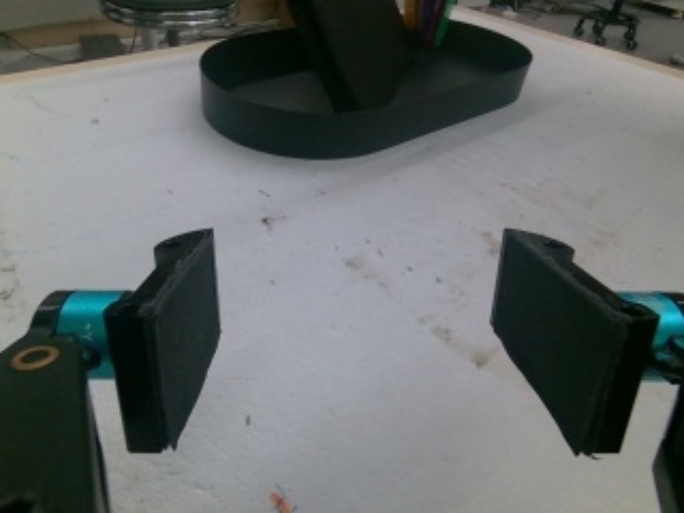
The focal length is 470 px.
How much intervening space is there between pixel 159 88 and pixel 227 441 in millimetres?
291

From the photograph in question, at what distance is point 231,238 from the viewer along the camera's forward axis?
0.222 metres

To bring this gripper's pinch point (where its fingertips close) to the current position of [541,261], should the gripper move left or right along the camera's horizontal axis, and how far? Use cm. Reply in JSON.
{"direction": "right", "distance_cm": 3.6}

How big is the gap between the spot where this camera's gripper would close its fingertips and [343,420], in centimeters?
6.4

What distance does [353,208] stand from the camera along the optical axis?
0.251m

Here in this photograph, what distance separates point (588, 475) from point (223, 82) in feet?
1.080

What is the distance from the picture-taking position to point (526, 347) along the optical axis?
0.098m

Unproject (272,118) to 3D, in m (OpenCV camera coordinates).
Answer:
(-0.041, -0.081, 0.270)

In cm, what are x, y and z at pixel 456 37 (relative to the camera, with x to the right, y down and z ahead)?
(11.1, -21.4, 45.8)

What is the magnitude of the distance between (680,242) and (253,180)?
0.236m

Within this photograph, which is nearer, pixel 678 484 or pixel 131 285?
pixel 678 484

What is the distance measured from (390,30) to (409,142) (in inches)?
5.07

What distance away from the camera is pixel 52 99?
12.42 inches

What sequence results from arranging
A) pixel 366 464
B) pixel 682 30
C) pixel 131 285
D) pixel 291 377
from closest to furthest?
1. pixel 366 464
2. pixel 291 377
3. pixel 131 285
4. pixel 682 30

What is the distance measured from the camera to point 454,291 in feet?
0.691

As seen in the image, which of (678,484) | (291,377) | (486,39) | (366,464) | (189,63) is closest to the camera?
(678,484)

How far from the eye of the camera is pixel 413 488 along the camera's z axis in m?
0.142

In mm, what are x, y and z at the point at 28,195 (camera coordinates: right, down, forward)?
(-162, -32, 230)

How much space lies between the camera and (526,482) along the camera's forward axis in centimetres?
14.8

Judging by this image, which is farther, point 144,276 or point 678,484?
point 144,276

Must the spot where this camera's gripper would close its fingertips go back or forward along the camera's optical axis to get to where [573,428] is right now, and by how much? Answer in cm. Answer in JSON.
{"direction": "back", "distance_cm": 3.2}

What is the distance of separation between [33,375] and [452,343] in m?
0.154

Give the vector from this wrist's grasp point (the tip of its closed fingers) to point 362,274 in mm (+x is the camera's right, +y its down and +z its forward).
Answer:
(6, 1, 99)

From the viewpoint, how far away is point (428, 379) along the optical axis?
173mm

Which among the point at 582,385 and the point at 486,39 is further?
the point at 486,39

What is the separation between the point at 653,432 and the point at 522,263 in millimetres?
114

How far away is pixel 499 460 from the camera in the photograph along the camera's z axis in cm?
15.2
